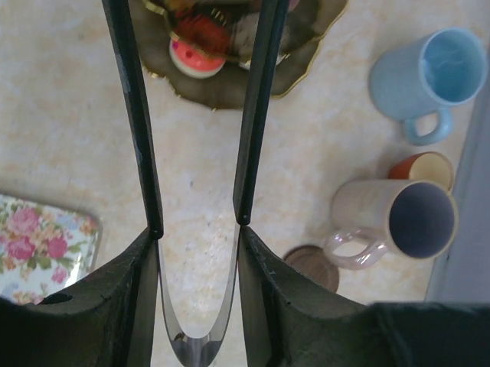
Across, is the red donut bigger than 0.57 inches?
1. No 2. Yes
2
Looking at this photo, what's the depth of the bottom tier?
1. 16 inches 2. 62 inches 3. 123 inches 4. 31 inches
1
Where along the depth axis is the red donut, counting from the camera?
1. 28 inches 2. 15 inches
2
